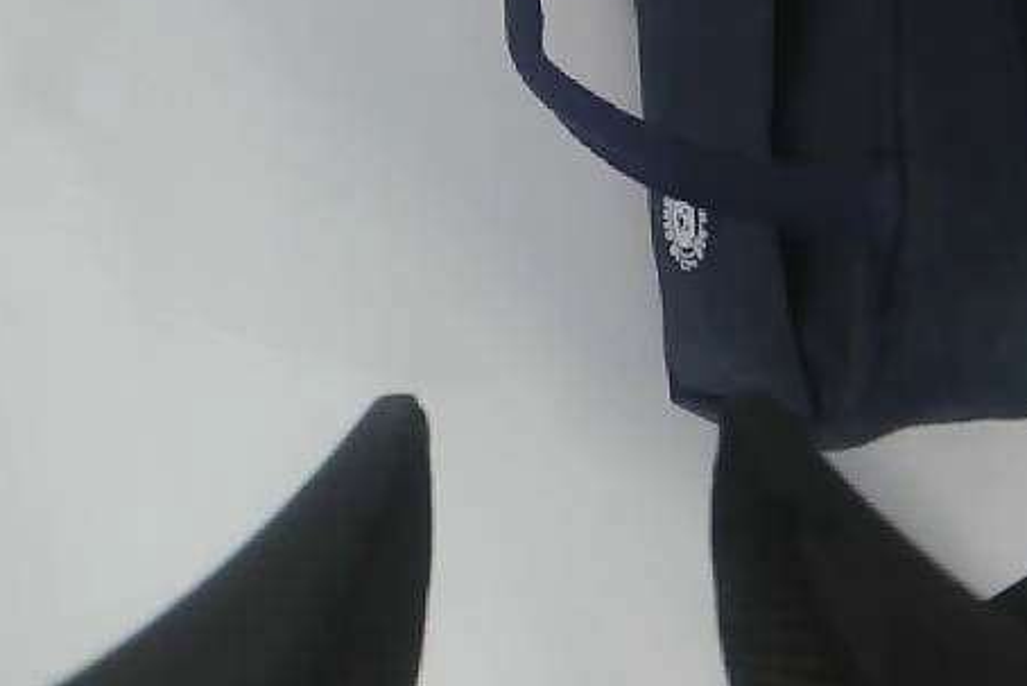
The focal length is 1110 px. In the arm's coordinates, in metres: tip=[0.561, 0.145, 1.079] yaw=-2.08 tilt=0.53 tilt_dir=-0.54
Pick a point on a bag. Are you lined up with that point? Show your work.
Bag: at (939, 1)
Spot straight below the gripper: (546, 400)
Offset right in the picture ≈ 0.092 m
Offset up in the picture ≈ 0.104 m
Picture right, in the arm's axes = (cos(yaw), sin(yaw)) = (cos(-2.08), sin(-2.08)) = (-0.487, -0.873)
Picture up, in the arm's axes = (-sin(yaw), cos(yaw)) = (0.873, -0.487)
Move = offset right × picture right + offset up × picture up = 0.092 × (-0.487, -0.873) + 0.104 × (0.873, -0.487) = (0.046, -0.131) m
Goal = tip + move = (0.561, 0.145) + (0.046, -0.131) = (0.607, 0.014) m
Distance to move = √(0.046² + (-0.131)²) = 0.139 m
Lined up (within 0.02 m)? 0.139 ≥ 0.02, so no
